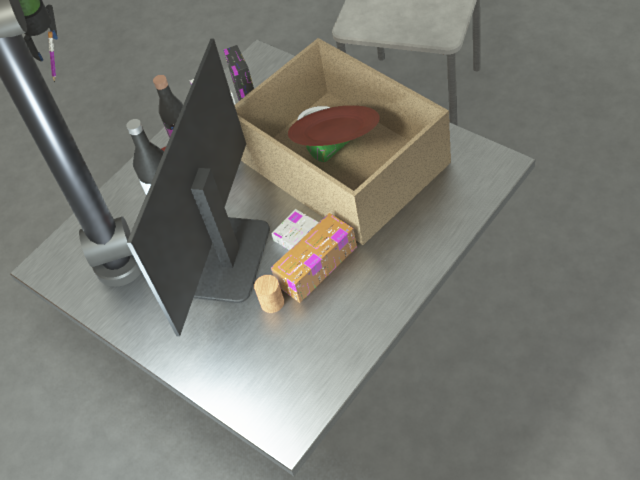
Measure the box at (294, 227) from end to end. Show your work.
Real span ≈ 8.9 cm
Endpoints: (279, 243), (306, 216)
Apparent span = √((306 − 279)² + (243 − 216)²) = 38 px
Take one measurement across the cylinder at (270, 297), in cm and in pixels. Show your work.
Real span ≈ 8.1 cm
Endpoints: (263, 276), (275, 311)
Apparent span = √((275 − 263)² + (311 − 276)²) = 37 px
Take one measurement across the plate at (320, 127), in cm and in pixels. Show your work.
Real span ≈ 20.4 cm
Endpoints: (288, 134), (378, 116)
Apparent span = √((378 − 288)² + (134 − 116)²) = 92 px
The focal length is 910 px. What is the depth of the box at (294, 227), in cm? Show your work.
Distance = focal length × real span / apparent span = 910 × 8.9 / 38 = 213.1 cm
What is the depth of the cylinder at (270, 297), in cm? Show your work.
Distance = focal length × real span / apparent span = 910 × 8.1 / 37 = 199.2 cm
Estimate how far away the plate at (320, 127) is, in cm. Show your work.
Distance = focal length × real span / apparent span = 910 × 20.4 / 92 = 201.8 cm
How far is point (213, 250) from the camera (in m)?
2.037
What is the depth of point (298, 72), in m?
2.165
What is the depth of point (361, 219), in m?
1.936
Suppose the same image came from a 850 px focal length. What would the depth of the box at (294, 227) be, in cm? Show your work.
Distance = focal length × real span / apparent span = 850 × 8.9 / 38 = 199.1 cm
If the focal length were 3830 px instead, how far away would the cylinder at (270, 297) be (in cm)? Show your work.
Distance = focal length × real span / apparent span = 3830 × 8.1 / 37 = 838.5 cm
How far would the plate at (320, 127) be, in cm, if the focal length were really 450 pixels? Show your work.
Distance = focal length × real span / apparent span = 450 × 20.4 / 92 = 99.8 cm
